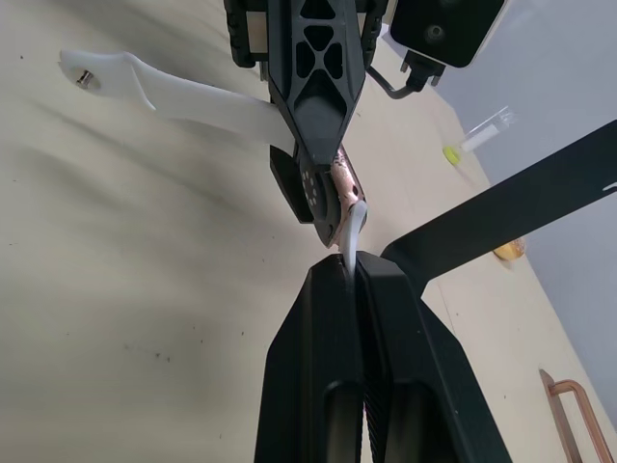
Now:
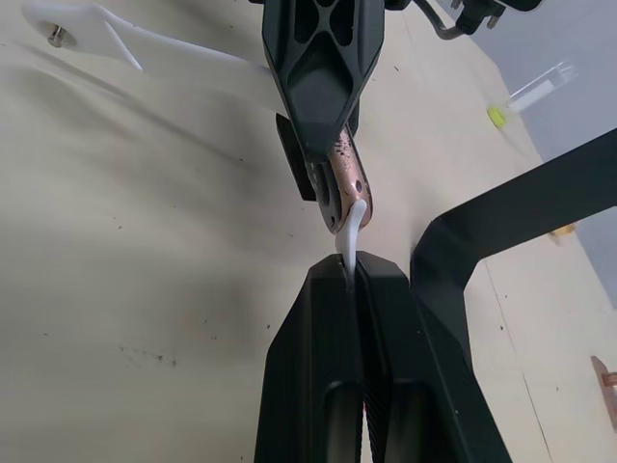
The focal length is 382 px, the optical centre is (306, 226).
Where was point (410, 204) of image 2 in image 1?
[369, 232]
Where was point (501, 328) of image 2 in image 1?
hidden
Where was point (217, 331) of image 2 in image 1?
[203, 336]
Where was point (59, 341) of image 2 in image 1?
[78, 340]
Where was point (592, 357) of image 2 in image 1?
[540, 370]
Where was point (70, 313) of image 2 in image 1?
[87, 318]
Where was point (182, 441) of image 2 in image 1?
[176, 422]
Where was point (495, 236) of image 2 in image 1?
[440, 259]
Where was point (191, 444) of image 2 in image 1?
[183, 424]
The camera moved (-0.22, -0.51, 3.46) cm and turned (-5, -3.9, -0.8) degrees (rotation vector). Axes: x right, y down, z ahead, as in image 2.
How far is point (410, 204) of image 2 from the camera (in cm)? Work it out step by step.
Match in image 1: (369, 232)
Lens distortion: small
With the camera's turn undone = (369, 232) rotated by (5, 3.9, 0.8) degrees = (396, 200)
Disparity in x = 396 − 410 = -14 px
Pixels from centre = 396 − 306 = 90 px
Depth = (focal length × move right − pixels from centre × move ahead) / disparity = (382 × (-0.22) − 90 × 3.46) / (-14) = (-84.04 − 311.4) / (-14) = -395.44 / (-14) = 28.2 cm
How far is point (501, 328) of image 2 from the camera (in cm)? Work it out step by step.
Match in image 1: hidden, so can't triangulate
Depth ≈ 28.3 cm
